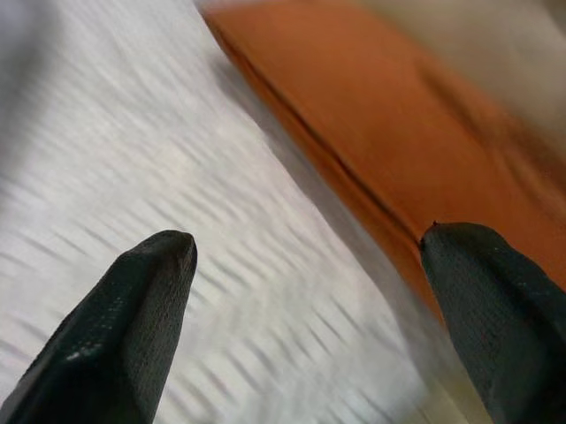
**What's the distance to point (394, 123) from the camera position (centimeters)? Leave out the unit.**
28.6

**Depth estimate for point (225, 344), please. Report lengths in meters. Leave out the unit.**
0.256

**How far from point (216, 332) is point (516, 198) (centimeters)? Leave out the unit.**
23.4

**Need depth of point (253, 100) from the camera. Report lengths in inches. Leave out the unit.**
16.9

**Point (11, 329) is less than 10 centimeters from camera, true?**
no

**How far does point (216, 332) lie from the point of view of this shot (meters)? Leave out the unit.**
0.260

